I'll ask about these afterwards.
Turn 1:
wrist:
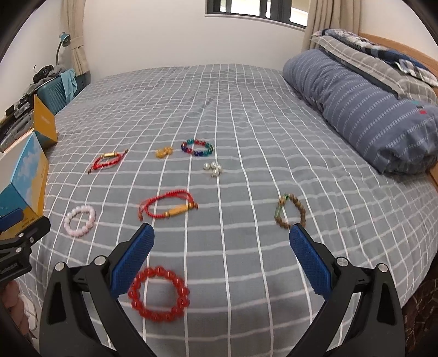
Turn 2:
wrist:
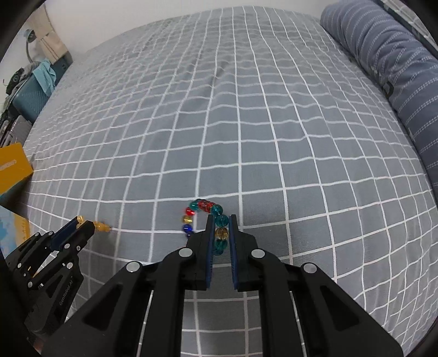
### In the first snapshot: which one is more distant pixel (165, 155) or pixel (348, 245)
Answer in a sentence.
Of pixel (165, 155) and pixel (348, 245), the more distant from the viewpoint is pixel (165, 155).

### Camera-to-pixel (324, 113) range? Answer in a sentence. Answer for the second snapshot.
From where the picture was taken, pixel (324, 113) is about 23.6 cm away.

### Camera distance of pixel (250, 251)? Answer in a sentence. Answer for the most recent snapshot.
Pixel (250, 251) lies at roughly 7.6 cm from the camera.

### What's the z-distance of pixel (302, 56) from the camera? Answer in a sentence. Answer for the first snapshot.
The distance from the camera to pixel (302, 56) comes out to 63.6 cm.

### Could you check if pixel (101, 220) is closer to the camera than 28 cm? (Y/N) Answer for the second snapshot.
Y.

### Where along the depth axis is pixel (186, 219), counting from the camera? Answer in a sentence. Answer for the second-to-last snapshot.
The camera sees pixel (186, 219) at a depth of 23.0 cm.

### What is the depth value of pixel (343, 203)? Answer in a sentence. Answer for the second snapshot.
The z-distance from the camera to pixel (343, 203) is 16.4 cm.

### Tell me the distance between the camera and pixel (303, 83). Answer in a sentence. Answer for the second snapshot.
The distance from the camera to pixel (303, 83) is 28.0 cm.

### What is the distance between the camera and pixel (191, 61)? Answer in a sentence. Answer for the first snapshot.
Along the camera's viewing axis, pixel (191, 61) is 93.7 cm out.

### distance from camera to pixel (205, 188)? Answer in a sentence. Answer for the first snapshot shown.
Seen from the camera, pixel (205, 188) lies at a depth of 27.3 cm.

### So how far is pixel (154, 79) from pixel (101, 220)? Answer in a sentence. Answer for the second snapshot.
The distance from pixel (154, 79) to pixel (101, 220) is 33.0 cm.

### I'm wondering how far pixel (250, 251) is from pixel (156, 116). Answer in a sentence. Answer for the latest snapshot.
In the real scene, pixel (156, 116) and pixel (250, 251) are separated by 26.8 cm, point to point.

